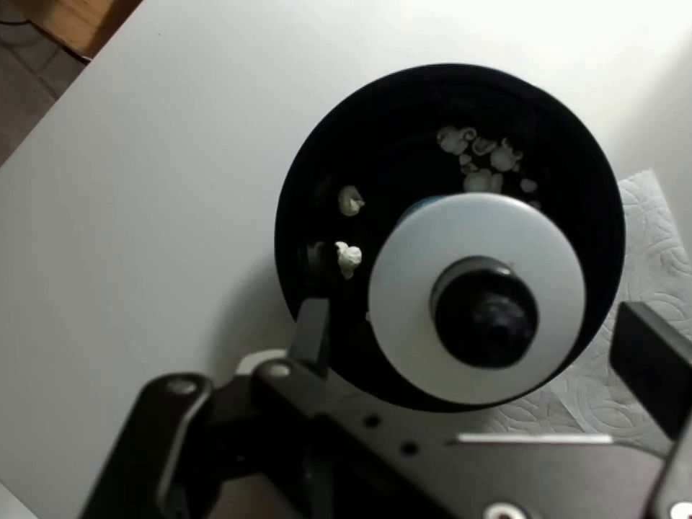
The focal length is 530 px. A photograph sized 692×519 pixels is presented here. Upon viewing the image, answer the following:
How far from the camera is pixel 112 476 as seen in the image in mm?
86

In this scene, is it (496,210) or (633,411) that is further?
(633,411)

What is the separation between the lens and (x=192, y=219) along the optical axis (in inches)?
13.71

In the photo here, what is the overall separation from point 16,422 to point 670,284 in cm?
44.7

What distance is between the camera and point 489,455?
0.088 m

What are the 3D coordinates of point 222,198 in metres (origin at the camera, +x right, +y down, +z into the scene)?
(-0.079, -0.039, 0.344)

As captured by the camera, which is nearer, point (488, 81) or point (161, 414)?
point (161, 414)

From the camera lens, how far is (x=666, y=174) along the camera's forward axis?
307 mm

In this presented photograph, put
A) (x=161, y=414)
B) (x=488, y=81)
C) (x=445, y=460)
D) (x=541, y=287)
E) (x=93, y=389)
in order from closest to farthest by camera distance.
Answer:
(x=445, y=460), (x=161, y=414), (x=541, y=287), (x=488, y=81), (x=93, y=389)

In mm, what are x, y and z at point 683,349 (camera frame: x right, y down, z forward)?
(81, 22, 124)

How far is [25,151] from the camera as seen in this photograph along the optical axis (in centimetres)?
35.6

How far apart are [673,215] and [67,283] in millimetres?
390

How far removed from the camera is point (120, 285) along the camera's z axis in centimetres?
36.1

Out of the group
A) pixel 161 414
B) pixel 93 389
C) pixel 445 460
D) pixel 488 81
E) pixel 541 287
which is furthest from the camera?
pixel 93 389

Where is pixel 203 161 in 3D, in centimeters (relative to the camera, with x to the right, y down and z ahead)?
(-9.0, -6.2, 34.2)

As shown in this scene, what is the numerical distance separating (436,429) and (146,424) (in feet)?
0.917

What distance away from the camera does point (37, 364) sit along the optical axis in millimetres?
376

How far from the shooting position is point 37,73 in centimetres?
115.5

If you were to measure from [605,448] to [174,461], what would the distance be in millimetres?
74

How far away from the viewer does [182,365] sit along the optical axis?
1.190 ft

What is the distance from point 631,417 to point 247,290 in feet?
0.847

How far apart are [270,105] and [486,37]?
13.6 centimetres
